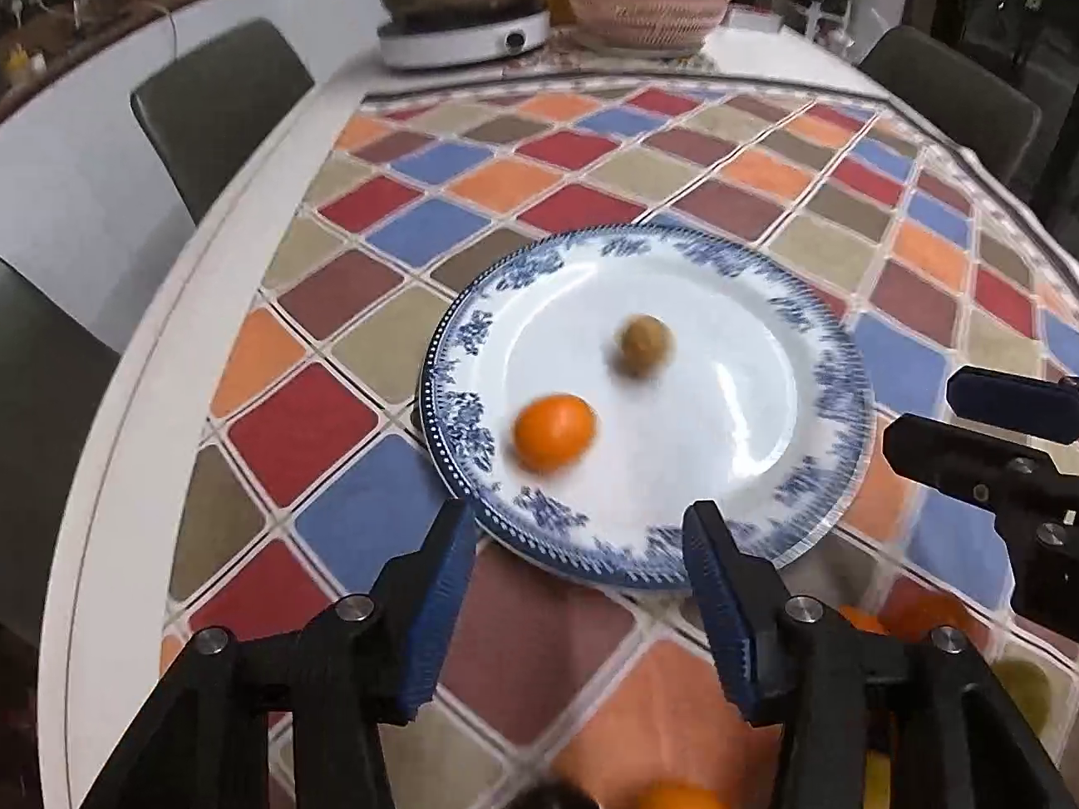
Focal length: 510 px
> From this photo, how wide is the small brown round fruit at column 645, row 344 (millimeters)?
The small brown round fruit at column 645, row 344: about 26 mm.
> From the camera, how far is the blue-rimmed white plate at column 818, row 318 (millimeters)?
About 256 mm.
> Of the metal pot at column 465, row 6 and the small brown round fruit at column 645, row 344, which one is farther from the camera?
I think the metal pot.
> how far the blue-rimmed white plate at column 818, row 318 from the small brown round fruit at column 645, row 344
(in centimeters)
Close to 10.3 cm.
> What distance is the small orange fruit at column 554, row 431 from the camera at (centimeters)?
Depth: 20.0 cm.
